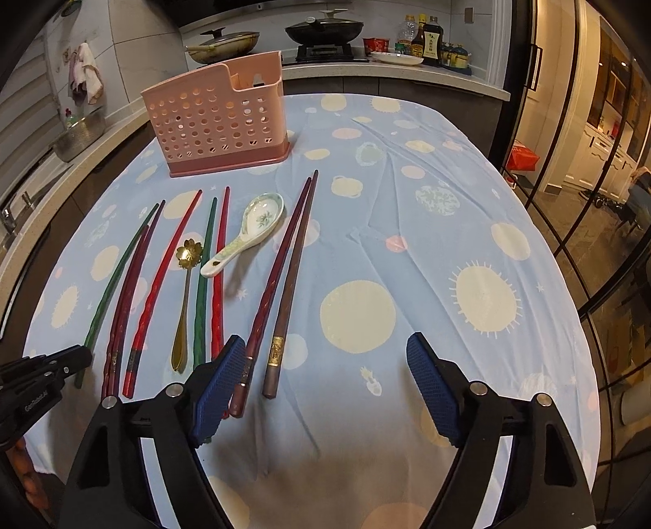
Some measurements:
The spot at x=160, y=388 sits 136 millimeters from the camera.
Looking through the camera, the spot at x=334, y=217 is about 229 millimeters away.
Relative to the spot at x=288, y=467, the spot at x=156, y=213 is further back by 144 millimeters.
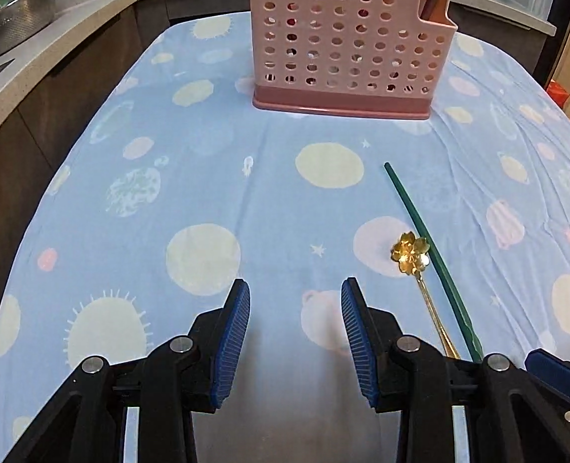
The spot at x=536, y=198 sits 221 millimeters from the camera.
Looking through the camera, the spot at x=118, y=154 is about 249 millimeters away.
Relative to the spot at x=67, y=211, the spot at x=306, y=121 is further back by 58 millimeters.
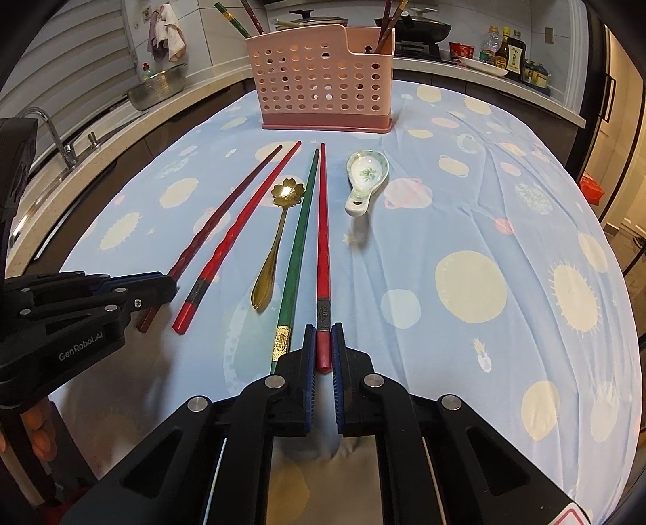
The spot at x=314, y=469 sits 86 millimeters from the camera.
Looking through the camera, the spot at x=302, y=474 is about 85 millimeters away.
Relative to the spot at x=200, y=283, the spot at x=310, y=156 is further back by 92 millimeters.
